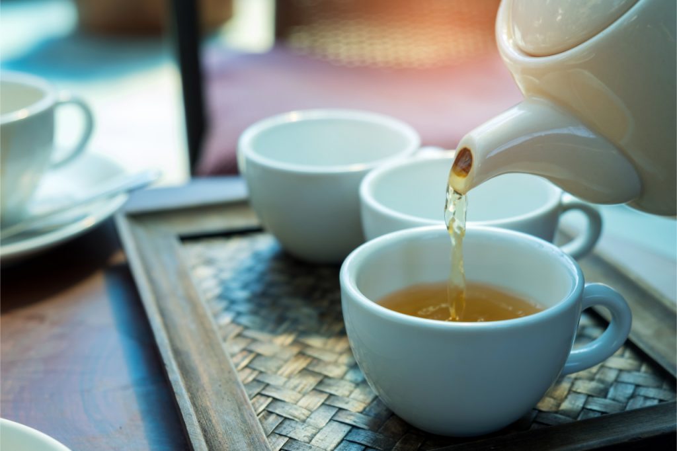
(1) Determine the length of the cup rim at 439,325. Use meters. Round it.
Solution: Physically, the cup rim at 439,325 is about 0.09 m in length.
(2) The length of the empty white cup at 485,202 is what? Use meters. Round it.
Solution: Tip to tip, the empty white cup at 485,202 measures about 0.12 m.
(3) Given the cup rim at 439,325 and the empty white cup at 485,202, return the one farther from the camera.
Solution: Between the cup rim at 439,325 and the empty white cup at 485,202, the object deeper in the scene is the empty white cup.
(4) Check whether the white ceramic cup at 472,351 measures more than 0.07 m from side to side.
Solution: Yes
